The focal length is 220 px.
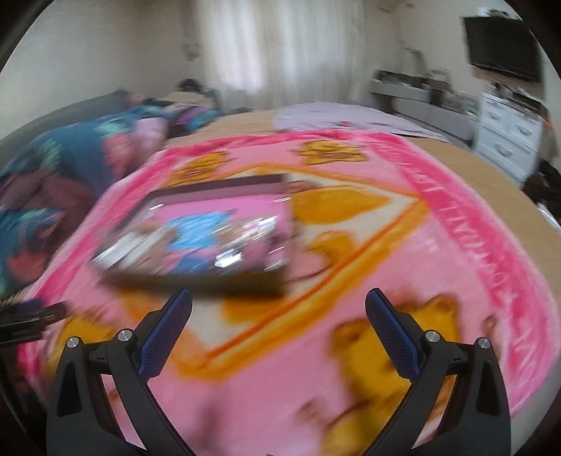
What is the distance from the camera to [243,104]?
2.403m

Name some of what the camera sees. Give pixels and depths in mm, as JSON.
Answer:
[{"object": "blue card", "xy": [196, 228], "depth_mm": 327}]

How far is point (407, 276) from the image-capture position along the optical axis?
0.208 meters

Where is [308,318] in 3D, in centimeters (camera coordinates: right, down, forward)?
(2.8, 8.3, 19.1)

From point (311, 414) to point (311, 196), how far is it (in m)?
0.321

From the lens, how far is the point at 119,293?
227 millimetres

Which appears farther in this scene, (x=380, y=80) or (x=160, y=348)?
(x=380, y=80)

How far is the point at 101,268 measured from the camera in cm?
22.3

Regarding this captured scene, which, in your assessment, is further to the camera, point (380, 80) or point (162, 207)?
point (380, 80)

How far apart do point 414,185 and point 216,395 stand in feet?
1.509

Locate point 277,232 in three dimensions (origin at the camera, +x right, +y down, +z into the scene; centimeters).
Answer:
(-0.1, 0.3, 26.3)

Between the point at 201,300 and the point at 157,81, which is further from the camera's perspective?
the point at 157,81

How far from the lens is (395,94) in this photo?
69.50 inches

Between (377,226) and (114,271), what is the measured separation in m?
0.366

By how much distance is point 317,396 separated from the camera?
0.128 meters

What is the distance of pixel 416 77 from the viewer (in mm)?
1559

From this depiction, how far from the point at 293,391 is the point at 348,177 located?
0.391 m

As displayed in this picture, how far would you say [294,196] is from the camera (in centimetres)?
37.8
